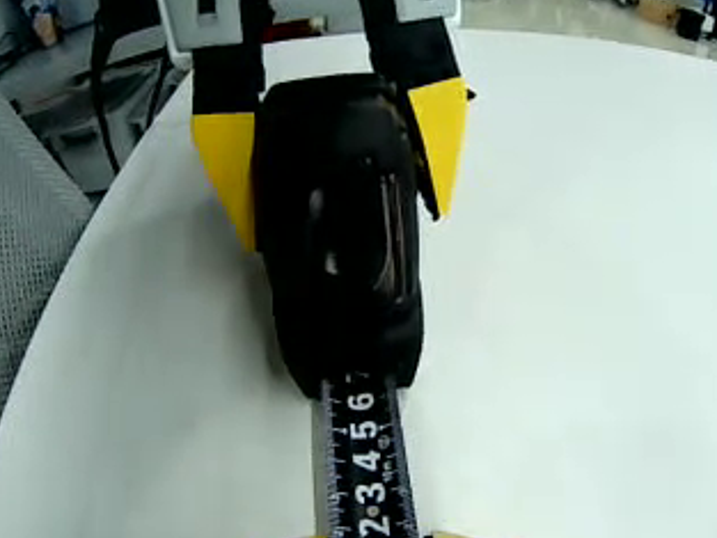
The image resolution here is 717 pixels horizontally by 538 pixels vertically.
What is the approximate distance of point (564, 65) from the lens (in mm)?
387

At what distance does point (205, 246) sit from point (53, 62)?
3.547ft

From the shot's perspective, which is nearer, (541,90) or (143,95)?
(541,90)

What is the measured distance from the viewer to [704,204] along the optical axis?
9.03 inches

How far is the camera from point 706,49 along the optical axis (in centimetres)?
283.4

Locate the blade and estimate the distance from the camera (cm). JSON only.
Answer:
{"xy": [363, 468], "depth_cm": 12.4}

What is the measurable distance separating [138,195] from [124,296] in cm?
8.5

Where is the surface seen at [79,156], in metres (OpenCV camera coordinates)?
(-0.824, -0.348, 1.245)

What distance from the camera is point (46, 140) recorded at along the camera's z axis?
1.195 m

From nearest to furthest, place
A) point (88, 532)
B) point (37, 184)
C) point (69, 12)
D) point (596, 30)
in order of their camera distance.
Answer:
point (88, 532) → point (37, 184) → point (69, 12) → point (596, 30)

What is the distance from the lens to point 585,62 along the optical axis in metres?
0.396

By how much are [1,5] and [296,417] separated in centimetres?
149.8

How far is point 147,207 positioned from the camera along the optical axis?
0.825 feet

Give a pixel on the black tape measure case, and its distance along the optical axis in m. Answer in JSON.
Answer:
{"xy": [342, 241], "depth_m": 0.125}

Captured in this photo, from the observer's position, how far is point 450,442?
0.468 ft

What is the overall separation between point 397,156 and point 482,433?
0.290 ft

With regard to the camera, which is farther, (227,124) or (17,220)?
(17,220)

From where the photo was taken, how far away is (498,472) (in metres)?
0.133

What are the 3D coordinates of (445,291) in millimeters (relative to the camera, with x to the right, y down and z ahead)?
(34, 9, 190)
